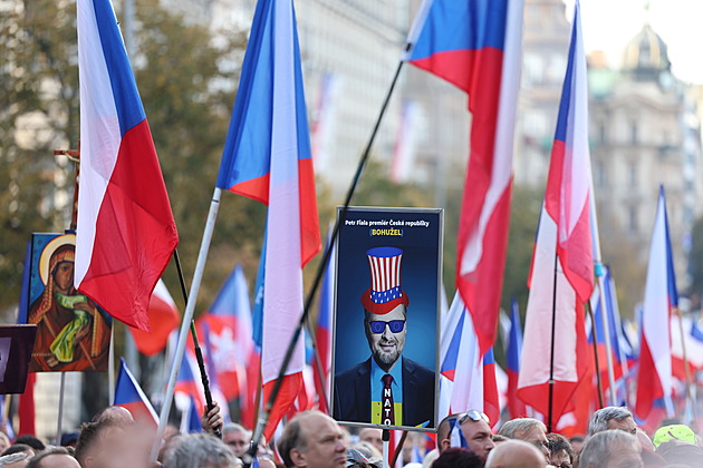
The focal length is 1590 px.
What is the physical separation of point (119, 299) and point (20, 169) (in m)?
17.8

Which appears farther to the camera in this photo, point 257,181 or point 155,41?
point 155,41

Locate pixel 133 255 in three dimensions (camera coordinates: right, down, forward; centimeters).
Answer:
(-127, 13, 924)

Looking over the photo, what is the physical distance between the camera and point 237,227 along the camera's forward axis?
30.3 metres

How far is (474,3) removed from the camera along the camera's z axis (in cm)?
864

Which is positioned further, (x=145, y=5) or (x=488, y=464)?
(x=145, y=5)

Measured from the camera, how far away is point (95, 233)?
9164 millimetres

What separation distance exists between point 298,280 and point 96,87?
5.42 ft

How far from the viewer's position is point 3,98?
1063 inches

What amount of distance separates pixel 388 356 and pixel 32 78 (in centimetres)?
1931

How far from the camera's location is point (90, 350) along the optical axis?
35.6 ft

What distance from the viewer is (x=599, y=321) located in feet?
60.1

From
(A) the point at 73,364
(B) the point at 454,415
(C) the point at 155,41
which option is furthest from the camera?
(C) the point at 155,41

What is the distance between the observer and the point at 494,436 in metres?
8.77

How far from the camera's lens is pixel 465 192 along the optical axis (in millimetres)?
8102

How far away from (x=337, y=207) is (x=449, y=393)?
10.1 feet

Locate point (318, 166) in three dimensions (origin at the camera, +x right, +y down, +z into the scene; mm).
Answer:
(-1384, -2839, 66812)

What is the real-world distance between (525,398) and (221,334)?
8917mm

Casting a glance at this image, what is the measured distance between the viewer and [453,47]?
8.62 meters

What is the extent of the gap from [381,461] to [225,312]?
10141mm

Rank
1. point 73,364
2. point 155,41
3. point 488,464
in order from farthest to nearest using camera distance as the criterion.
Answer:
point 155,41, point 73,364, point 488,464

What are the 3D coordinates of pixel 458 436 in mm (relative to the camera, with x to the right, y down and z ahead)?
(563, 1070, 8391)

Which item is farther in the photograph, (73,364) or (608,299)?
(608,299)
